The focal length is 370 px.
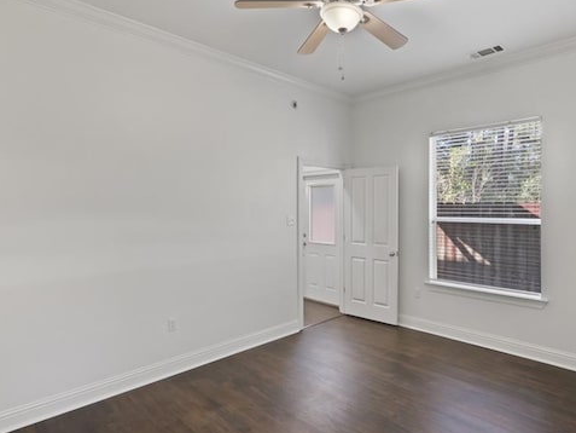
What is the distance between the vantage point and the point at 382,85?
4591mm

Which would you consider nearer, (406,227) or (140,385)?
(140,385)

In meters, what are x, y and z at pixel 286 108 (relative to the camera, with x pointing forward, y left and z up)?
(4.43, 0.00, 1.28)

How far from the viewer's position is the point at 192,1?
2.86m

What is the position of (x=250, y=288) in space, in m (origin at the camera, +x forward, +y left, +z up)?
(4.10, 0.39, -0.78)

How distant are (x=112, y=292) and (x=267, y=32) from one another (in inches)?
100

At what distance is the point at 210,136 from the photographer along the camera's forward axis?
378 cm

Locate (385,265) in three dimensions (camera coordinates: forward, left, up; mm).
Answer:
(4700, -1277, -633)

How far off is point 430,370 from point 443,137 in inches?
102

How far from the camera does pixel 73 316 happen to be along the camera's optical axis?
9.85ft

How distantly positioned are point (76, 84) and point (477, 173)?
12.6ft

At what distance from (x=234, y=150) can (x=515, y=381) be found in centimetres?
341

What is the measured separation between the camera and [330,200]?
235 inches

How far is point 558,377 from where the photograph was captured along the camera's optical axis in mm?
3053

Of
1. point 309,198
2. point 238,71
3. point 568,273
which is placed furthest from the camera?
point 309,198

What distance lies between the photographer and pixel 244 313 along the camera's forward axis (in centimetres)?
405

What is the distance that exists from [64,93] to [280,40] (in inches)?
71.0

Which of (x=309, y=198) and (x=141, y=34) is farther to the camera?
(x=309, y=198)

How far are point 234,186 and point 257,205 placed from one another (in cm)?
35

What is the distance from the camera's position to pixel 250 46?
3.60 m

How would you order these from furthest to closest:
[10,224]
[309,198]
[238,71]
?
[309,198], [238,71], [10,224]

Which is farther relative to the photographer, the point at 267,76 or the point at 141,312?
the point at 267,76

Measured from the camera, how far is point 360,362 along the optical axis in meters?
3.56
